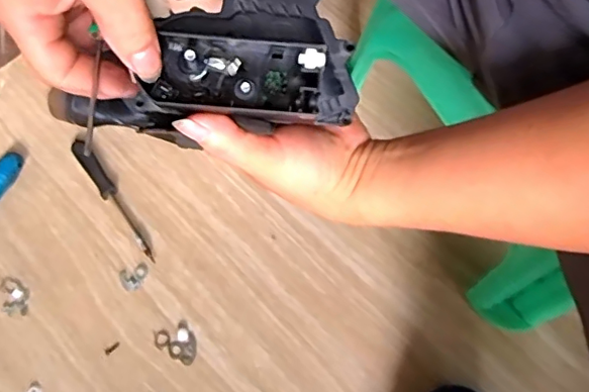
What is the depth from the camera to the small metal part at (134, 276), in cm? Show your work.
Opposite edges: (120, 281), (149, 268)
Actual span parallel to the image plane ≈ 3.4 cm
Span in the image = √((149 − 120)² + (281 − 268)²) = 32 px
Focal length ≈ 570 px
Distance = focal length × actual span ÷ span in the image = 570 × 3.4 ÷ 32 = 60.6 cm
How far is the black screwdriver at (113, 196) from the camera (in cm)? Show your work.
Opposite edges: (75, 137), (153, 262)
Actual span parallel to the image plane ≈ 16.6 cm
Span in the image = √((153 − 75)² + (262 − 137)²) = 147 px
Distance = focal length × actual span ÷ span in the image = 570 × 16.6 ÷ 147 = 64.4 cm
